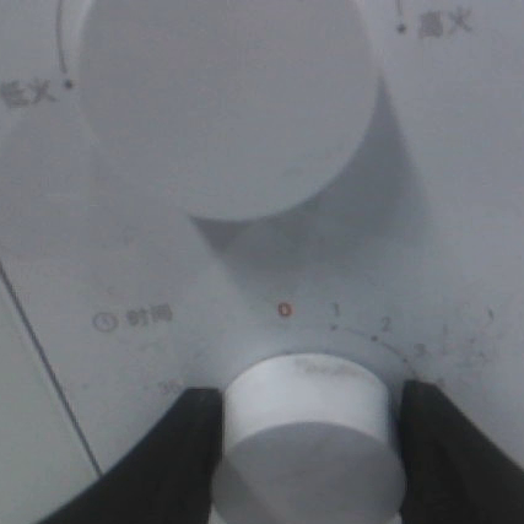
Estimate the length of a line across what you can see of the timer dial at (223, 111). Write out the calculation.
Real span ≈ 3.5 cm
Edge pixels: (85, 111), (372, 111)
Span in pixels = 372 - 85 = 287 px
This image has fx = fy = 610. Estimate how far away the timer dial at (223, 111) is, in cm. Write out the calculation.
Distance = focal length * real span / span in pixels = 610 * 3.5 / 287 = 7.4 cm
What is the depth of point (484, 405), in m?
0.127
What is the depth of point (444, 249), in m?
0.107
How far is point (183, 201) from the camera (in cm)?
8.2
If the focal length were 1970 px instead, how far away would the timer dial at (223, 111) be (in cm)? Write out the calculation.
Distance = focal length * real span / span in pixels = 1970 * 3.5 / 287 = 24.0 cm
